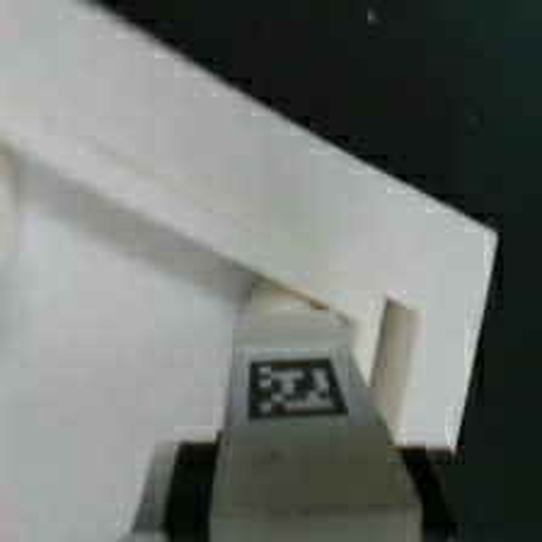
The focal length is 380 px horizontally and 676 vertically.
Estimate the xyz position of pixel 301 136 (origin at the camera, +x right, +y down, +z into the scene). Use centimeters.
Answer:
(0.8, -2.1, 11.1)

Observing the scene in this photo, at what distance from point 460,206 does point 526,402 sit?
54 millimetres

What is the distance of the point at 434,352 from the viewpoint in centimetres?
12.1

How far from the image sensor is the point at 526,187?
145 millimetres

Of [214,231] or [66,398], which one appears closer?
[214,231]

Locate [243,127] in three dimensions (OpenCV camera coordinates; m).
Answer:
(-0.009, -0.023, 0.110)

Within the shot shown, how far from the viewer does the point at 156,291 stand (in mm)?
141

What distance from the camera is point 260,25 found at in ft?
0.440

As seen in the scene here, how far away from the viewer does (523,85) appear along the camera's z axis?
0.462 ft

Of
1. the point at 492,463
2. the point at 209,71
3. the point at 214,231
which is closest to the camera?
the point at 214,231

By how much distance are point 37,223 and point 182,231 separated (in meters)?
0.062

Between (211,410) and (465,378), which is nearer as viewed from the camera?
(465,378)

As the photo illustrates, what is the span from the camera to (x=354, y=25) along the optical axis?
0.136 m

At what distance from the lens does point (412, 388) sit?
122mm

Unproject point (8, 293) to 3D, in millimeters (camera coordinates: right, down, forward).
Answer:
(-97, 6, 139)

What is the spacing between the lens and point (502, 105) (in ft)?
0.463

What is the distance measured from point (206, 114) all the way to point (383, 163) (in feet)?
0.222

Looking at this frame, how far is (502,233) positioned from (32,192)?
0.172 m

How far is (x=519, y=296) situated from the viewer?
0.149 meters

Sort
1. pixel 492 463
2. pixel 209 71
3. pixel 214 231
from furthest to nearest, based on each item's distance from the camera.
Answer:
pixel 492 463 > pixel 209 71 > pixel 214 231

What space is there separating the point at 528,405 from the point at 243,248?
0.124m

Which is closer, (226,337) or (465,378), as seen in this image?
(465,378)

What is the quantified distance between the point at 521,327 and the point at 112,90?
0.154m
